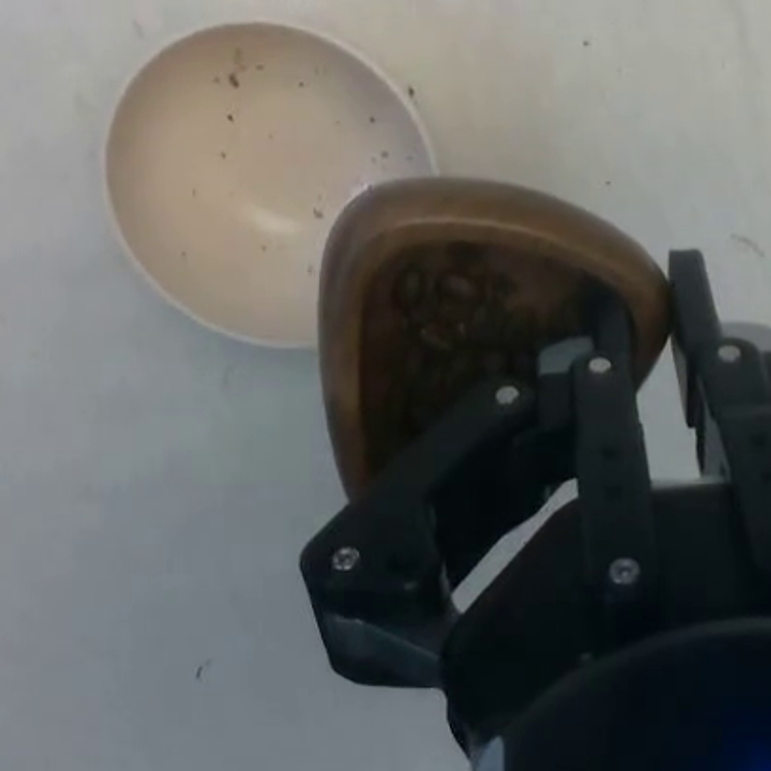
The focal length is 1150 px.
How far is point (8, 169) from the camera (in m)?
0.463
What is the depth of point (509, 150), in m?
0.451
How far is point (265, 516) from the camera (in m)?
0.553
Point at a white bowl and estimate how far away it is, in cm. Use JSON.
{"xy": [254, 127], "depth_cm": 44.5}
